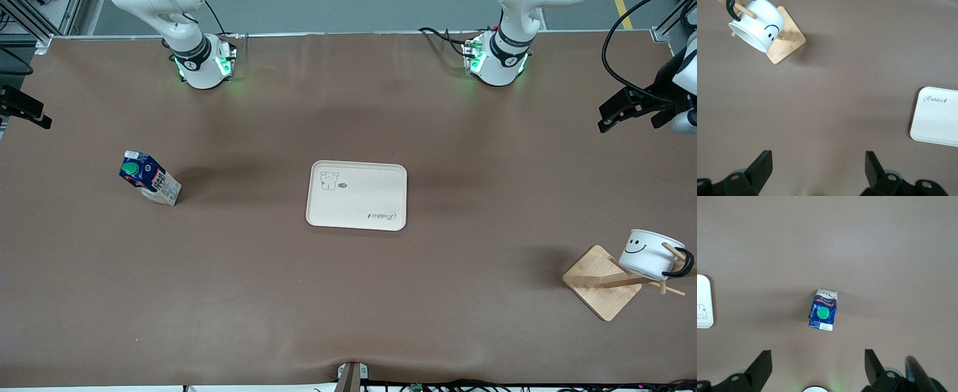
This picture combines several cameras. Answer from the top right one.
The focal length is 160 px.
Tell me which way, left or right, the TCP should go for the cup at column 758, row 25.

left

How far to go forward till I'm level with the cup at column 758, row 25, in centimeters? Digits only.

18.5

